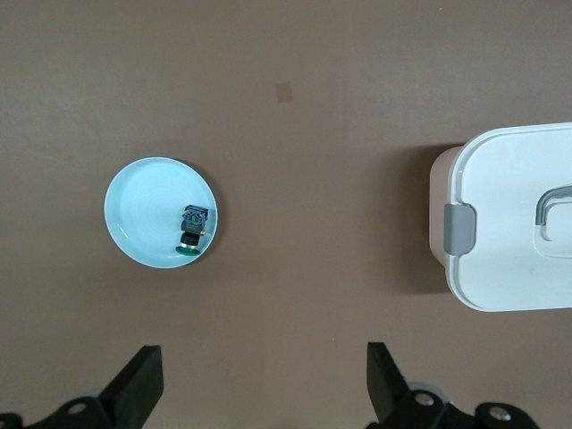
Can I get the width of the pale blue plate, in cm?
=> approximately 18.3cm
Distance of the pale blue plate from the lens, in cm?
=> approximately 57.1cm
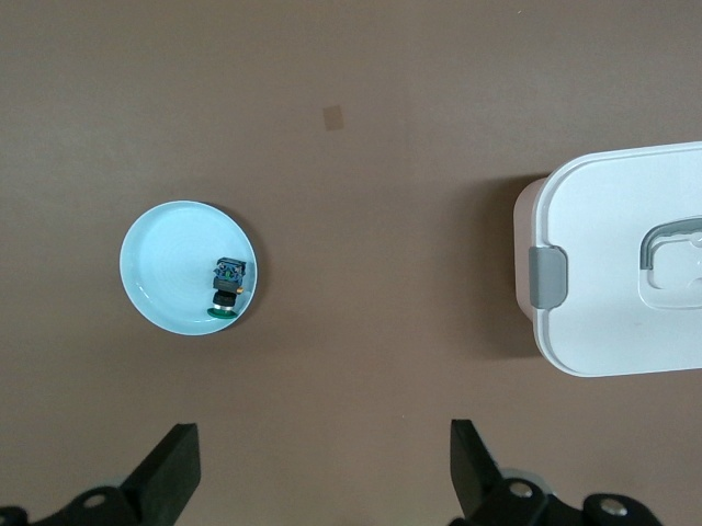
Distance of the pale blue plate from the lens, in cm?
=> approximately 57.7cm
